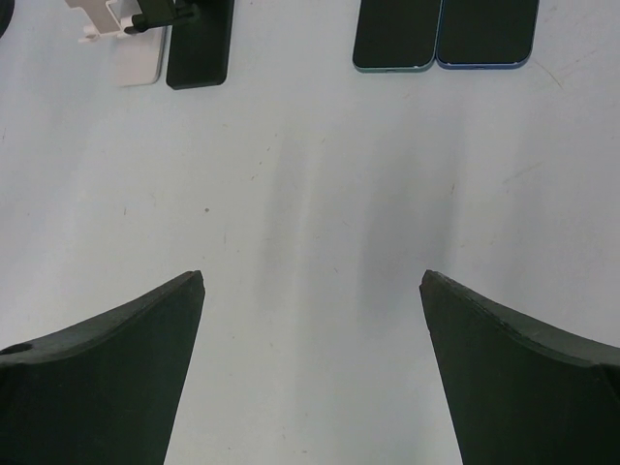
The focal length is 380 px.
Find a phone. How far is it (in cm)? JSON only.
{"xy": [397, 29], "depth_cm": 32.1}
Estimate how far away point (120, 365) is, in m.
0.087
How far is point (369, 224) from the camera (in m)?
0.319
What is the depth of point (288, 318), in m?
0.334
